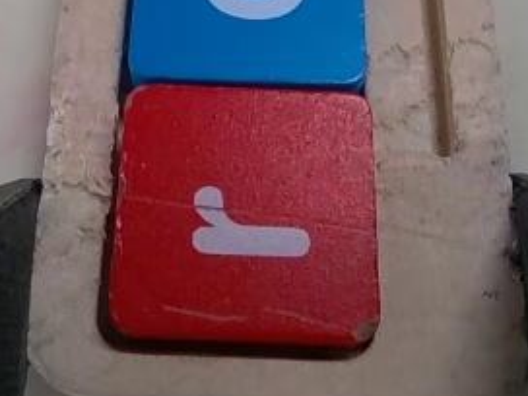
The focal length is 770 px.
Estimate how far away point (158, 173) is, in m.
0.096
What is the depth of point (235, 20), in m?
0.103
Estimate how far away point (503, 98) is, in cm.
10.5
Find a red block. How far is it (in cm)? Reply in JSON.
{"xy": [247, 243], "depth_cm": 9.4}
